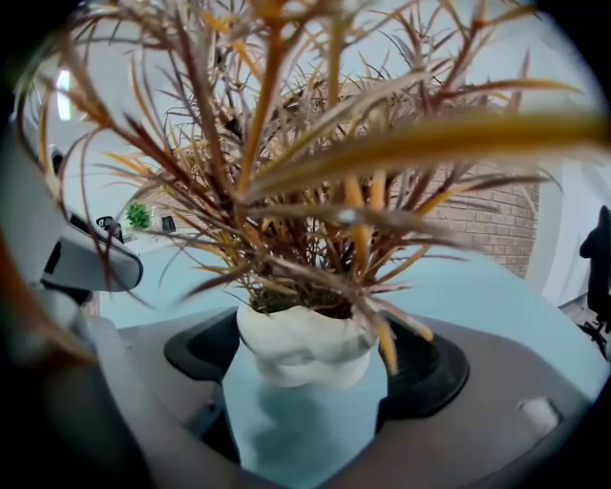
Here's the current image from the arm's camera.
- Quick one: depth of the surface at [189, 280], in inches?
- 9.3 inches.
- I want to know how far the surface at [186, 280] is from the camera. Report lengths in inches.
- 9.3 inches.
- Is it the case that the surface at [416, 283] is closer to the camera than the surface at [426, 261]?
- Yes.
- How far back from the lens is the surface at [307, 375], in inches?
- 3.2 inches.
